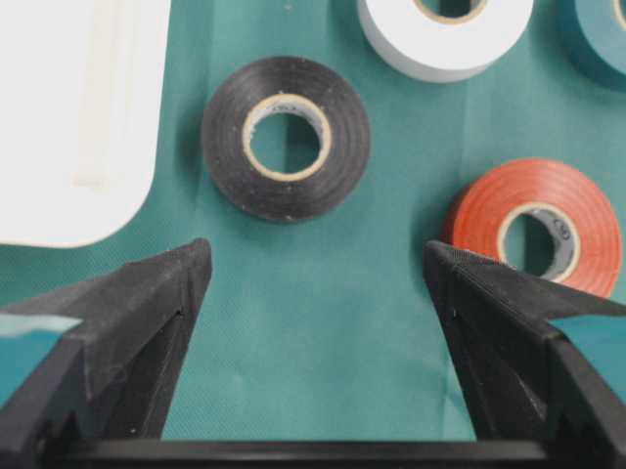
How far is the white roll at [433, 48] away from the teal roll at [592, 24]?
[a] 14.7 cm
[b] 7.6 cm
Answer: [b]
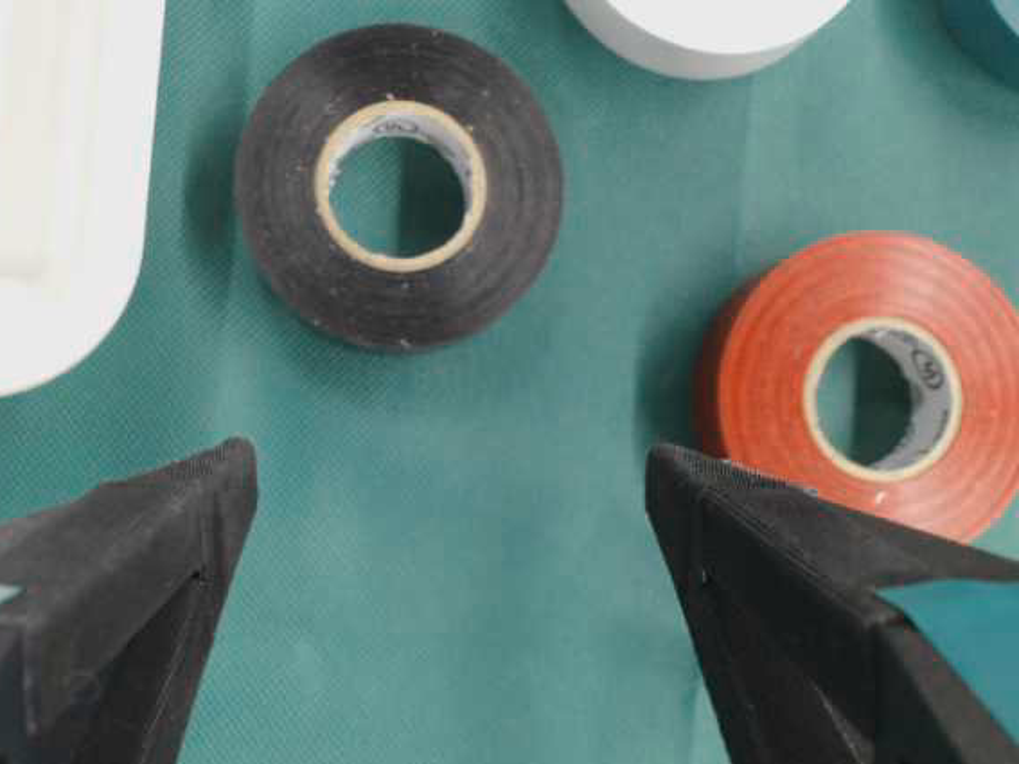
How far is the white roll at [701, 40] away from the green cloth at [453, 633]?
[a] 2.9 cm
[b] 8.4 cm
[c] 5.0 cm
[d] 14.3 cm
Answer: [d]
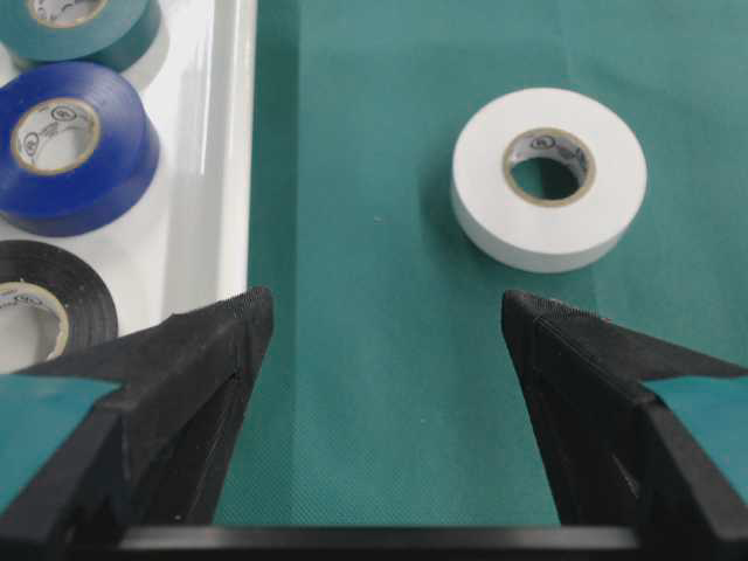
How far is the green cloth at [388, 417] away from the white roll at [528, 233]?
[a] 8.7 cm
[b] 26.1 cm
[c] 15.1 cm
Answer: [a]
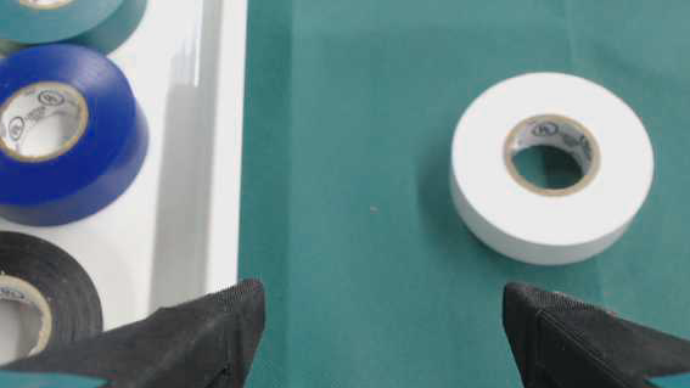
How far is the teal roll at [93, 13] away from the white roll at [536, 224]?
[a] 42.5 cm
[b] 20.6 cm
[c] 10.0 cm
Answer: [b]
